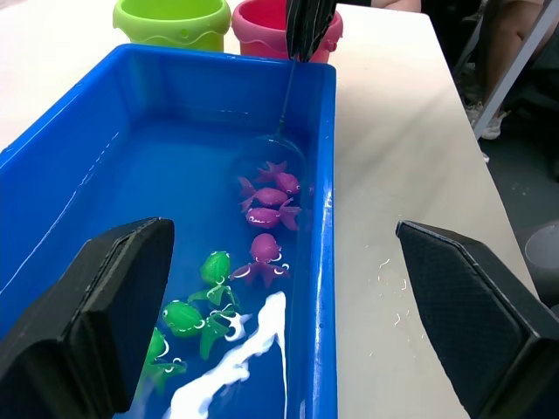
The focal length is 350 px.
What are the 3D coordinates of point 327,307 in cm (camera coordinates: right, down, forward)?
(2.1, 4.1, 14.3)

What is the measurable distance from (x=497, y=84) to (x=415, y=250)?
1109 mm

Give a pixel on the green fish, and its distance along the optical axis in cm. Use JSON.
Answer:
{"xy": [182, 319], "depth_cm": 17.8}

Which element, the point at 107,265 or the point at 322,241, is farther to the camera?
the point at 322,241

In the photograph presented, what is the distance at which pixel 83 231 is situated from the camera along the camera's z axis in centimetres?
23.3

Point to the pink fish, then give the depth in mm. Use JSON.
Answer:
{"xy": [268, 197], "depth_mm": 247}

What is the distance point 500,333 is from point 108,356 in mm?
71

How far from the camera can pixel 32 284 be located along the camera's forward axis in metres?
0.20

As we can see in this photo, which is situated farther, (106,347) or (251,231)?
(251,231)

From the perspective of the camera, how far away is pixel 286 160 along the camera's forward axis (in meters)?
0.29

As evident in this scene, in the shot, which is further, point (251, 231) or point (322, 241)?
point (251, 231)

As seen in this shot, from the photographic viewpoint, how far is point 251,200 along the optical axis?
25.2cm

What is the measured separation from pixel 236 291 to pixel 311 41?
0.619 feet

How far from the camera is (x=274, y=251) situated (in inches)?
8.54

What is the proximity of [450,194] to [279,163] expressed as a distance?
0.16 m

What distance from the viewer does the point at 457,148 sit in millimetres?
353

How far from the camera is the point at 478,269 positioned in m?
0.07

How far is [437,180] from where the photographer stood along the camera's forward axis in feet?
1.04

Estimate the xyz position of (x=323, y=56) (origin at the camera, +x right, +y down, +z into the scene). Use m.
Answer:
(0.043, -0.146, 0.325)
